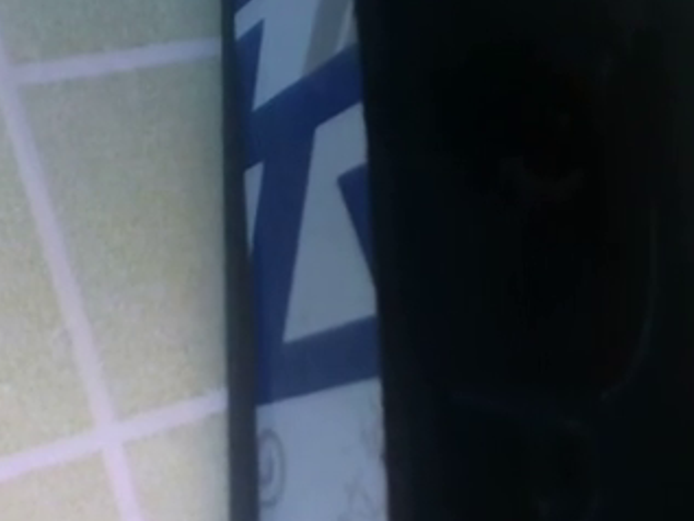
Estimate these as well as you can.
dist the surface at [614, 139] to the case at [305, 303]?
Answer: 41 mm or so.
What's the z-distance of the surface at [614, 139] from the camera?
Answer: Maybe 149 mm.
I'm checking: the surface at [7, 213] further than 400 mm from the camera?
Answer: no
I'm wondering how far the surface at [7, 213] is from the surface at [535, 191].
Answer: Looks like 66 mm.
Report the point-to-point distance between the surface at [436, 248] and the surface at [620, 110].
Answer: Approximately 25 mm.
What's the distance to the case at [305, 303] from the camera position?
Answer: The camera is 160 mm from the case at [305, 303].
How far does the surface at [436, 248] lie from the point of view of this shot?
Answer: I'd estimate 149 mm.
